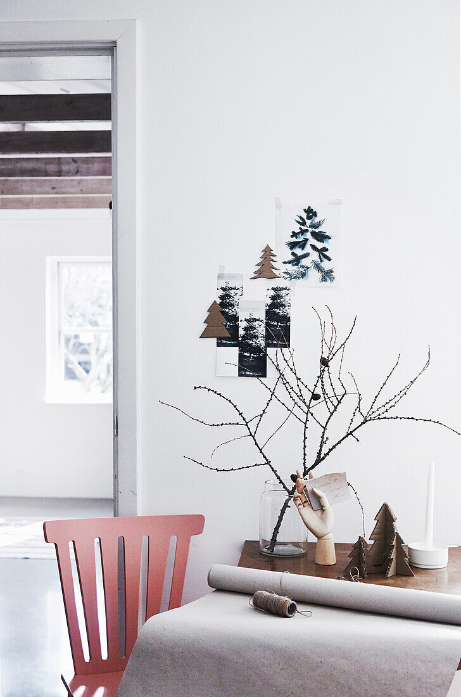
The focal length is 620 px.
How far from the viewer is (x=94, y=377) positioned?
5.53 m

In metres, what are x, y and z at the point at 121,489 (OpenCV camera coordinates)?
(-0.32, 0.42, 1.83)

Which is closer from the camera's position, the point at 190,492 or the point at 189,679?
the point at 189,679

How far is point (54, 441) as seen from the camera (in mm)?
5355

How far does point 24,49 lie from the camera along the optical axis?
1.88 m

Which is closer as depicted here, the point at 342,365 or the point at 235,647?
the point at 235,647

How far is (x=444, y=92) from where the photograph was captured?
180cm

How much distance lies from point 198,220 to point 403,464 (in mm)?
931

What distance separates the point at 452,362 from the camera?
179cm

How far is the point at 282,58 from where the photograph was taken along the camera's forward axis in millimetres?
1823

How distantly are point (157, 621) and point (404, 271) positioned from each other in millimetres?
1176

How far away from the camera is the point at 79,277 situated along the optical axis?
546cm

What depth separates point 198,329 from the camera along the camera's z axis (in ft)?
6.00

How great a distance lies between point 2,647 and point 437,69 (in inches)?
111

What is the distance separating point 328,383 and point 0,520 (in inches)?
144

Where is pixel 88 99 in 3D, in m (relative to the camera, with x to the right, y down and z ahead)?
(-0.82, -1.43, 3.56)

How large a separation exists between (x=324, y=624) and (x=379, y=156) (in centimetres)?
130

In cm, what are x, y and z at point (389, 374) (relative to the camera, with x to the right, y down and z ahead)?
(46, 7, 180)

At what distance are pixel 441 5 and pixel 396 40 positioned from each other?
16 cm

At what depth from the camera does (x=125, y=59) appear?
182 cm

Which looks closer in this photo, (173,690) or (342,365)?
(173,690)
